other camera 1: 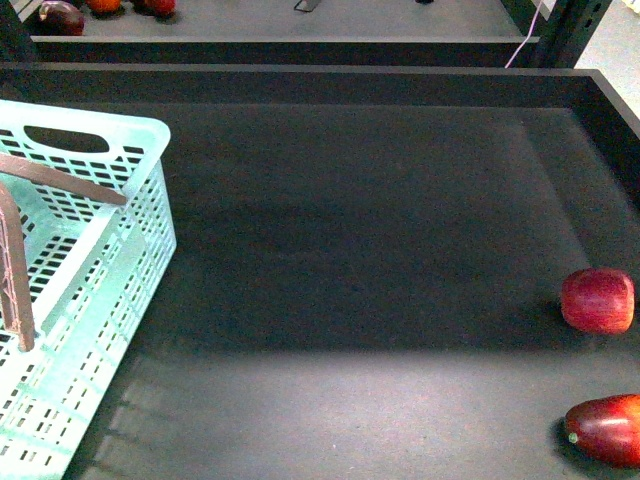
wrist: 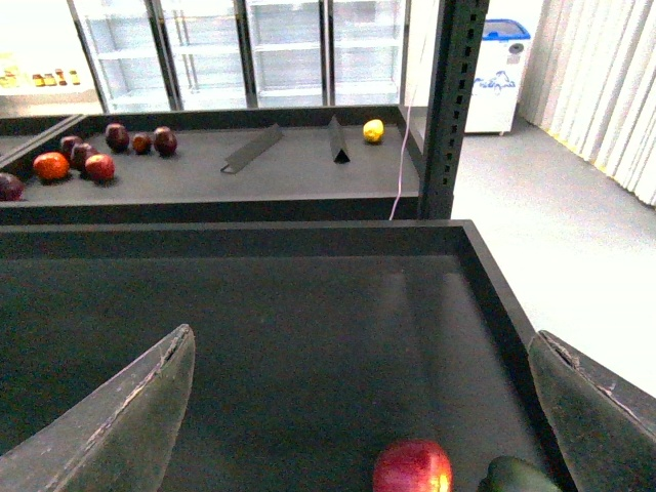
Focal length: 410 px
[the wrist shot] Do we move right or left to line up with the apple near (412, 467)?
Right

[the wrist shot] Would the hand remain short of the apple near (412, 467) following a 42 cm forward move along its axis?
No

